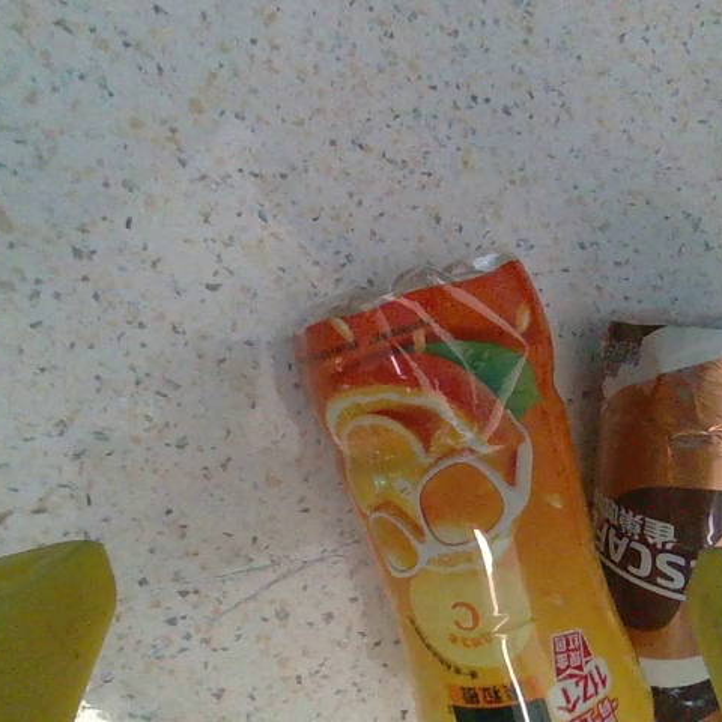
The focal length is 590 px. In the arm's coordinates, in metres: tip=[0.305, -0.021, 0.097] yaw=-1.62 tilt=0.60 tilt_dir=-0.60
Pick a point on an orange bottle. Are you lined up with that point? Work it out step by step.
Orange bottle: pixel (439, 406)
Going straight down, the gripper lands at: (302, 483)
Error right in the picture ≈ 0.021 m
Error up in the picture ≈ 0.025 m
Picture right, in the arm's axes = (cos(yaw), sin(yaw)) = (cos(-1.62), sin(-1.62)) = (-0.049, -0.999)
Picture up, in the arm's axes = (-sin(yaw), cos(yaw)) = (0.999, -0.049)
Move = error right × picture right + error up × picture up = 0.021 × (-0.049, -0.999) + 0.025 × (0.999, -0.049) = (0.024, -0.022) m
Goal = tip + move = (0.305, -0.021) + (0.024, -0.022) = (0.329, -0.043) m
Length of the move = √(0.024² + (-0.022)²) = 0.033 m
Lined up (within 0.02 m)? 0.033 ≥ 0.02, so no
